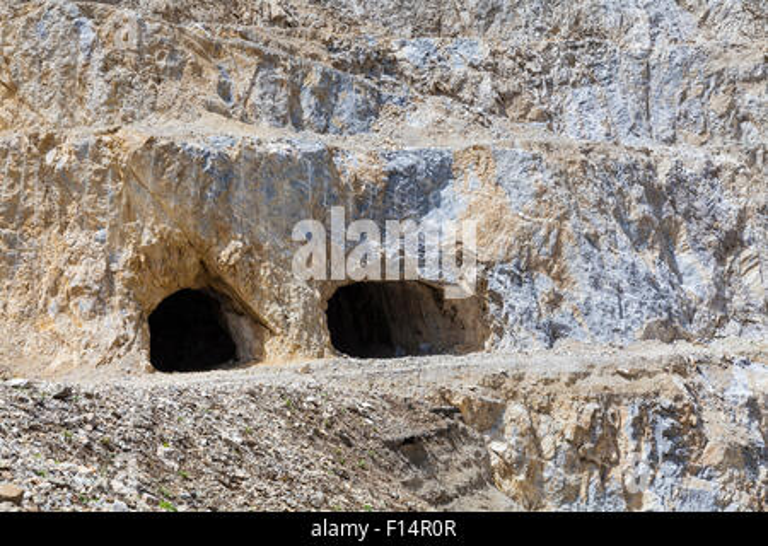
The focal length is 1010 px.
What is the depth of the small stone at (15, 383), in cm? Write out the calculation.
Edges: (5, 382), (29, 382)
True size ≈ 31.4 cm
Size in pixels = 29 - 5 = 24 px
Depth = focal length * true size / size in pixels = 1010 * 31.4 / 24 = 1321.4 cm
